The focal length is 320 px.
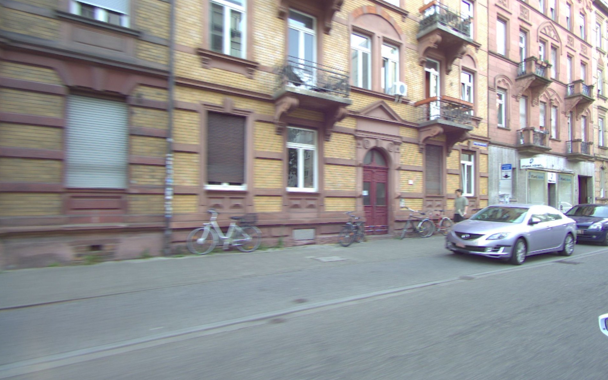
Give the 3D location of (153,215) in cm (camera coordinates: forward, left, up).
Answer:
(792, 374, -62)

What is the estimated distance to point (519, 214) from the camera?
33.1 ft

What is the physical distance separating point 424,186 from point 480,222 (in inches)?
219

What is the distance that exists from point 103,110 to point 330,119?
6325 mm

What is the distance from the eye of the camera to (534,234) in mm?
8202

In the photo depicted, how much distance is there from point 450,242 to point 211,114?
732cm

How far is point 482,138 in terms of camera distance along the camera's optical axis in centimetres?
1548

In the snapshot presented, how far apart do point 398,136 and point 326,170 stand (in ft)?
12.2

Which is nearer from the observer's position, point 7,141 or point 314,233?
point 7,141

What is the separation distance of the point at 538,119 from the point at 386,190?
44.1 feet

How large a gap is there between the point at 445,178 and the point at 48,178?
44.9 feet

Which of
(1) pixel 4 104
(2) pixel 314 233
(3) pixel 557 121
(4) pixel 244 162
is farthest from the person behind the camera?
(3) pixel 557 121

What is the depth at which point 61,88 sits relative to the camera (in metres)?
7.08

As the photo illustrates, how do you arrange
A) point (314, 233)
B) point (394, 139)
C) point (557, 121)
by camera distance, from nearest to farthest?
point (314, 233) → point (394, 139) → point (557, 121)

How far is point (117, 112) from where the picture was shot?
783cm

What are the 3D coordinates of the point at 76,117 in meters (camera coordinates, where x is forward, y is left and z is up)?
(7.37, 5.25, 1.60)

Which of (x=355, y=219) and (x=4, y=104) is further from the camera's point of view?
(x=355, y=219)

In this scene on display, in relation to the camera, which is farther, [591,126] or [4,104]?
[591,126]

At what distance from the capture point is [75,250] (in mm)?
7043

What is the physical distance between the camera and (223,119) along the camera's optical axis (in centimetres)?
908

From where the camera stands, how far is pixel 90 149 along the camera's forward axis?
755cm

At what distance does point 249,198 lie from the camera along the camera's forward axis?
30.3 feet

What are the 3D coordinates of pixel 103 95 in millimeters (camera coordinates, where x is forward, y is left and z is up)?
(7666, 4812, 2177)
